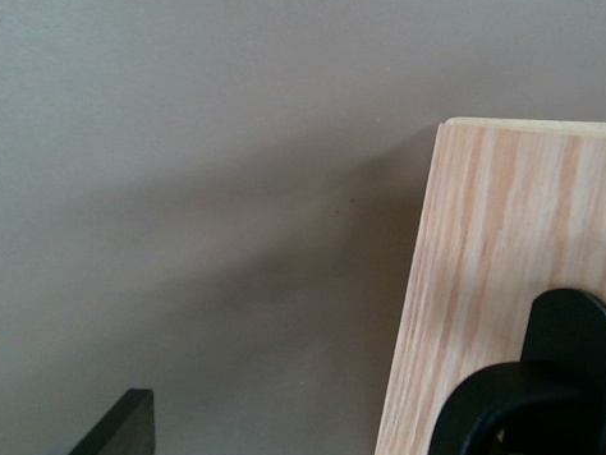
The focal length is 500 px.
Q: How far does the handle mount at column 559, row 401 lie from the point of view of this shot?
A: 122 mm
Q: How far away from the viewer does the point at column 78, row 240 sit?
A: 311 mm
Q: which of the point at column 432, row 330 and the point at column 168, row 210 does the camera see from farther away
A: The point at column 168, row 210
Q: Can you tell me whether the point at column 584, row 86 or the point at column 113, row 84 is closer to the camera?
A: The point at column 113, row 84
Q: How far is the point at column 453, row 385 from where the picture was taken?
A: 173 mm
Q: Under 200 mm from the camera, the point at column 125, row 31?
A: No
